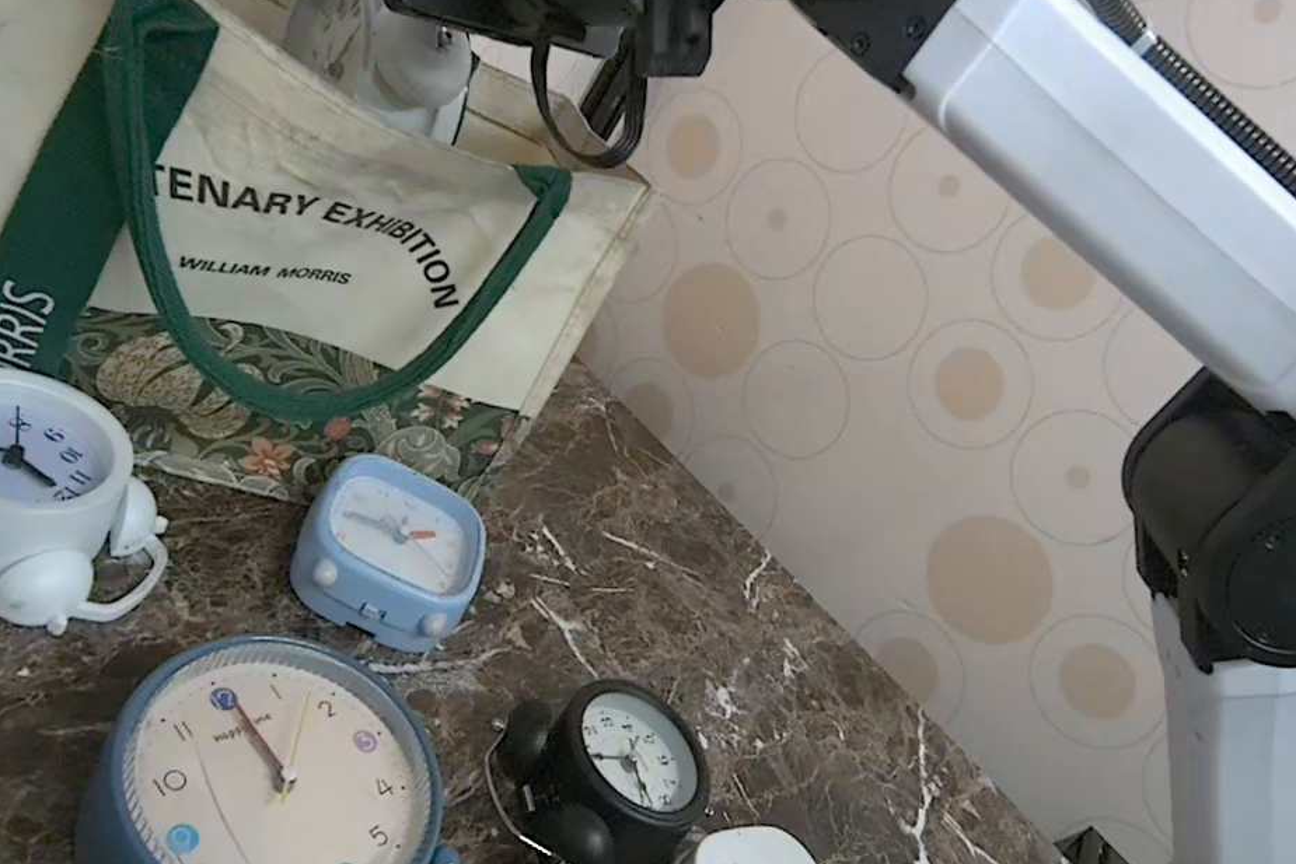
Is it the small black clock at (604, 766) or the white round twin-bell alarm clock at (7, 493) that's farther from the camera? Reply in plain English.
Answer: the small black clock
